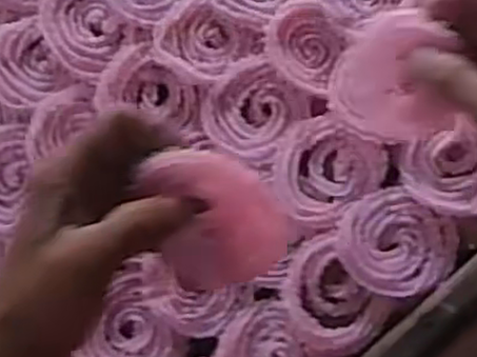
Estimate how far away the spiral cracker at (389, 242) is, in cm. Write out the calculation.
Endpoints: (336, 242), (459, 242)
Real span ≈ 8.5 cm
Span in the image = 459 - 336 = 123 px
Focal length ≈ 760 px
Depth = focal length · real span / span in the image = 760 · 8.5 / 123 = 52.5 cm
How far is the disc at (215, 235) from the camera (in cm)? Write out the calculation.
Endpoints: (134, 192), (274, 192)
Real span ≈ 6.7 cm
Span in the image = 274 - 134 = 140 px
Depth = focal length · real span / span in the image = 760 · 6.7 / 140 = 36.4 cm
